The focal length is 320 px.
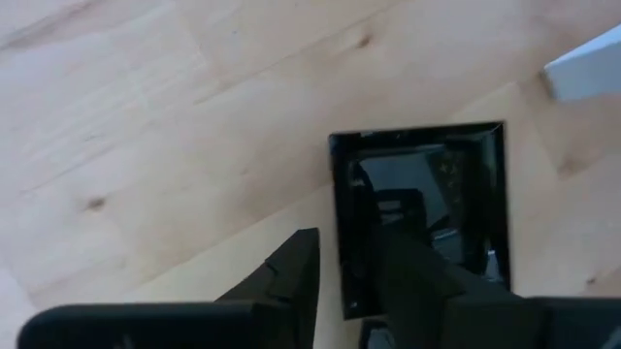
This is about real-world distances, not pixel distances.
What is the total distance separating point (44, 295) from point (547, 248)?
19.3 cm

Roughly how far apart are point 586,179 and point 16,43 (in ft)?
0.715

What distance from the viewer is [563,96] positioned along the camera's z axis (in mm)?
123

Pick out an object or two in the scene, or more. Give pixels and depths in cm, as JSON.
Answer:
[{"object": "small square black plate", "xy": [426, 184], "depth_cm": 11.4}]

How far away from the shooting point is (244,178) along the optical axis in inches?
4.49

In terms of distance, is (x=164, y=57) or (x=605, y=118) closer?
(x=164, y=57)

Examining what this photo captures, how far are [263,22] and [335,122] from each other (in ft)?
0.143

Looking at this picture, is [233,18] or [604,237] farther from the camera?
[604,237]

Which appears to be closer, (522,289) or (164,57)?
(164,57)

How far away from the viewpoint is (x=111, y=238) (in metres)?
0.110

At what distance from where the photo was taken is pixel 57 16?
10.4 centimetres

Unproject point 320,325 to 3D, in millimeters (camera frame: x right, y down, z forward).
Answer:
(3, 57, 120)

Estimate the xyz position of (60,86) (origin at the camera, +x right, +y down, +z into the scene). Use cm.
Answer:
(-8.6, -3.1, 10.5)

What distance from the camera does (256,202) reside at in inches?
4.53

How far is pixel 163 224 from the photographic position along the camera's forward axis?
112 millimetres

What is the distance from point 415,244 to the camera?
85 millimetres

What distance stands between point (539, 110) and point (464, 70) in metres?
0.036

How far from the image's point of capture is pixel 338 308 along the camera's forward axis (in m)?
0.120
